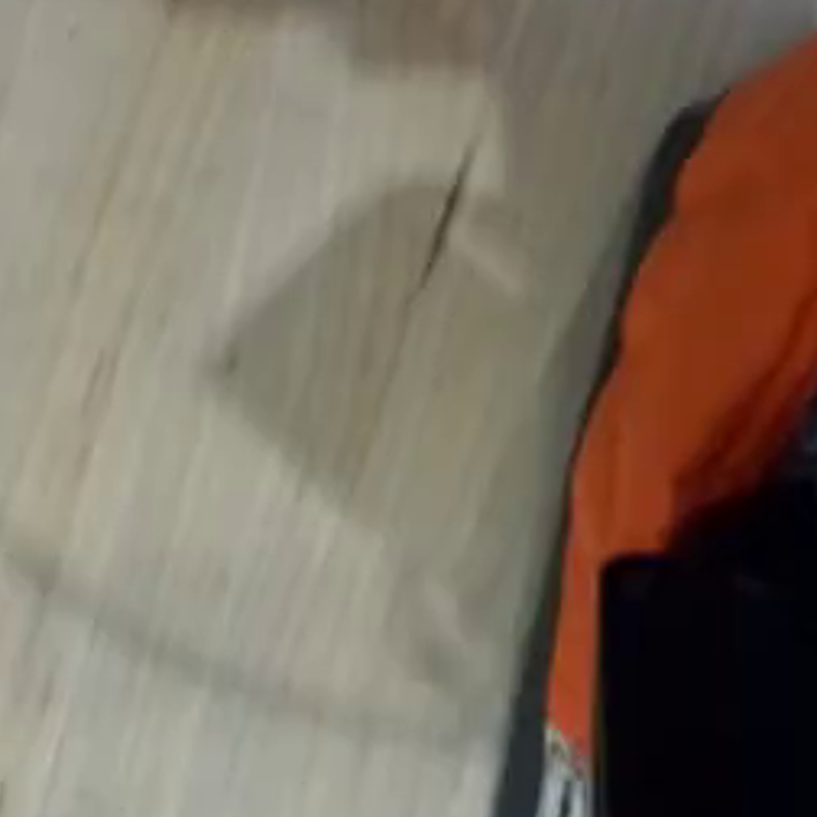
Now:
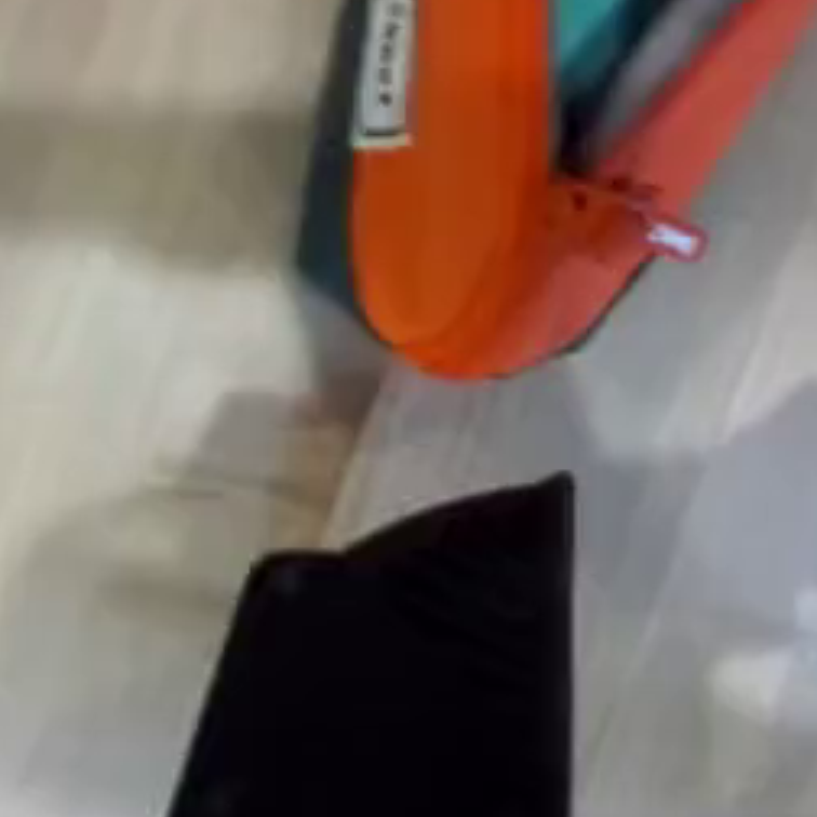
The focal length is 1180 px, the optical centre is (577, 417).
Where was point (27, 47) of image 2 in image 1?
[215, 732]
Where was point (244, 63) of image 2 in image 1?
[424, 723]
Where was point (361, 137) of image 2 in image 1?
out of view
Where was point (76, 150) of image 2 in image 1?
out of view
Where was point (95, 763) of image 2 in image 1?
out of view
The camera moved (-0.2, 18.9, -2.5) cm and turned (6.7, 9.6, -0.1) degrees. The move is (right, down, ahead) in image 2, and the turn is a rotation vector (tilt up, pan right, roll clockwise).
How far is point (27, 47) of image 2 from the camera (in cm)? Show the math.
Same point in image 1: (215, 732)
Lens distortion: small
With the camera's turn undone = (215, 732) rotated by (-6.7, -9.6, 0.1) degrees = (-37, 914)
Disparity in y = 914 - 47 = 867 px
Pixels from centre = 914 - 417 = 497 px
Depth = (focal length * move down - pixels from centre * move ahead) / disparity = (1180 * 18.9 - 497 * (-2.5)) / 867 = (22302 - (-1242.5)) / 867 = 23544.5 / 867 = 27.2 cm
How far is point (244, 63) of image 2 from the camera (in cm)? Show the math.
Same point in image 1: (424, 723)
Lens distortion: small
With the camera's turn undone = (424, 723) rotated by (-6.7, -9.6, 0.1) degrees = (205, 890)
Disparity in y = 890 - 63 = 827 px
Pixels from centre = 890 - 417 = 473 px
Depth = (focal length * move down - pixels from centre * move ahead) / disparity = (1180 * 18.9 - 473 * (-2.5)) / 827 = (22302 - (-1182.5)) / 827 = 23484.5 / 827 = 28.4 cm
